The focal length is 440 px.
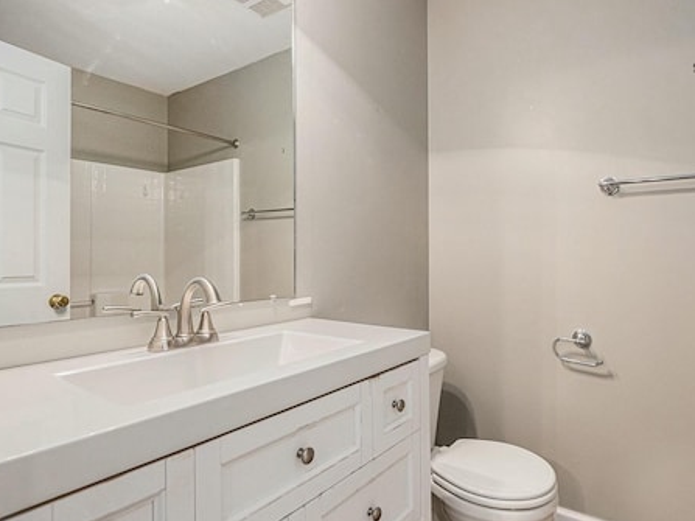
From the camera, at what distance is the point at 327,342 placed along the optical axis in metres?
1.16

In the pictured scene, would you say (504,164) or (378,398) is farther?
(504,164)

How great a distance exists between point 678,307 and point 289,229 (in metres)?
1.34

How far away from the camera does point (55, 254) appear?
1.02 metres

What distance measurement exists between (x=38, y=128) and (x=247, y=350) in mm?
645

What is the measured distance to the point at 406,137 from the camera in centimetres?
192

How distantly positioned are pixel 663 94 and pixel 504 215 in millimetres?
699

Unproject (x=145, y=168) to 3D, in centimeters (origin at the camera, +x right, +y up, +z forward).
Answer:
(-48, 22, 117)

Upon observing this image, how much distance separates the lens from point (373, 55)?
1.75m

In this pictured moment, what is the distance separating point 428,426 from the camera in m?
1.14

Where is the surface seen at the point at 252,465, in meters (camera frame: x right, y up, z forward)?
(-0.15, -0.33, 0.74)

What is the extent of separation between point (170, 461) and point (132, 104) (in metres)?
0.87

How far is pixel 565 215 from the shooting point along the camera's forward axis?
165 cm

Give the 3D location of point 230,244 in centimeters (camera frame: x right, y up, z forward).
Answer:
(-32, 4, 132)

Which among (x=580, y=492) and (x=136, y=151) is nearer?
(x=136, y=151)

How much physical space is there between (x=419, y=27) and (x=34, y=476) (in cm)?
209

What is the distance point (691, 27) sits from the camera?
1383 mm

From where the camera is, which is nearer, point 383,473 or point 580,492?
point 383,473

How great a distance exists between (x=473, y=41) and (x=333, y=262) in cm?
120

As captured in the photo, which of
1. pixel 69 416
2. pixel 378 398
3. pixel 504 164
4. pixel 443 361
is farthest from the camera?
pixel 504 164

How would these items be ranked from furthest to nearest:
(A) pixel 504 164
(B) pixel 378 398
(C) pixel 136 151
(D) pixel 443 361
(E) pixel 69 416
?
(A) pixel 504 164
(D) pixel 443 361
(C) pixel 136 151
(B) pixel 378 398
(E) pixel 69 416

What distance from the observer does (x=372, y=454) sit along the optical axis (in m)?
0.96

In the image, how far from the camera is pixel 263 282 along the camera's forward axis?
1.37m
